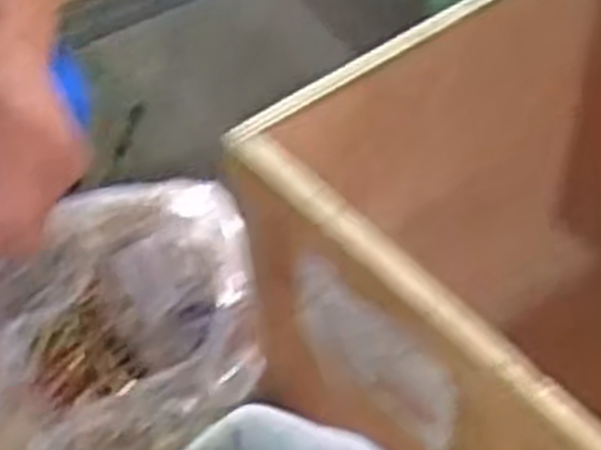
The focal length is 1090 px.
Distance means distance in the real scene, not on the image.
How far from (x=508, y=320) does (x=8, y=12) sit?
414mm

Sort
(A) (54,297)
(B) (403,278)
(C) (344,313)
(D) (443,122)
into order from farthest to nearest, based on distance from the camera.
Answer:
(A) (54,297), (D) (443,122), (C) (344,313), (B) (403,278)

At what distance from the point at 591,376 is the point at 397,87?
0.329 m

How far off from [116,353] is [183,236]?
8.9 centimetres

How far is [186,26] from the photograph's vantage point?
85.90 inches

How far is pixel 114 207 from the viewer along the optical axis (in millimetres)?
757

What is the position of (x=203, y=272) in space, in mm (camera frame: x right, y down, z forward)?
(-62, 31, 692)

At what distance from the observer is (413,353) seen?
466mm

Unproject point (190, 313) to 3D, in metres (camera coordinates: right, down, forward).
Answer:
(-0.068, 0.056, 0.676)

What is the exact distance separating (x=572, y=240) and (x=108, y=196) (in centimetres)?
32.7

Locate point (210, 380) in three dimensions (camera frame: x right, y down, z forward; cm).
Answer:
(-5.4, 9.4, 65.1)

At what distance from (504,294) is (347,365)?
274mm

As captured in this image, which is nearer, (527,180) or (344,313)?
(344,313)

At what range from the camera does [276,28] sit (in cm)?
223.3

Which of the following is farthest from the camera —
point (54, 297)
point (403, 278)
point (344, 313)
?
point (54, 297)

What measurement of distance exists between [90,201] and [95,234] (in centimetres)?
5.6

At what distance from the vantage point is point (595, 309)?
0.763 meters

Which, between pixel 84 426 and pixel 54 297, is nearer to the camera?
pixel 84 426

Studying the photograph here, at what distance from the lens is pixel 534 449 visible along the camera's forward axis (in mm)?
422

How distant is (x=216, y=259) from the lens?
2.287ft

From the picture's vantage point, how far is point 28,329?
2.235 ft

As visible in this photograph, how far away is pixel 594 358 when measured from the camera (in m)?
0.777

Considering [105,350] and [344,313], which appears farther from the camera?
[105,350]
